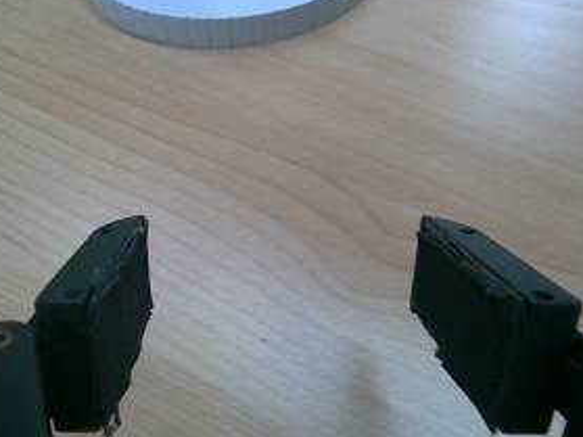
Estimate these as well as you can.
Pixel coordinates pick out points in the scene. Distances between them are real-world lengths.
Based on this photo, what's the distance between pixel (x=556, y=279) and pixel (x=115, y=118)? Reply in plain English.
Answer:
Looks like 0.175 metres.
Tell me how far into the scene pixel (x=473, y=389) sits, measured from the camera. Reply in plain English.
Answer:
The camera is 0.081 metres from pixel (x=473, y=389).
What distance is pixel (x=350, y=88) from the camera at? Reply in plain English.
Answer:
I'd say 0.199 metres.
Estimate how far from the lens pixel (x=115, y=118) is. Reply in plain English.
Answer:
Approximately 0.187 metres.
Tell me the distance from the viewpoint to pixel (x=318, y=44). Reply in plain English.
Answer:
0.213 metres from the camera.
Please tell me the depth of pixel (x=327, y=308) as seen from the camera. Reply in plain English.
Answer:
Close to 0.148 metres.
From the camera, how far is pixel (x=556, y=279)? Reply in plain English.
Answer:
The camera is 0.157 metres from pixel (x=556, y=279).
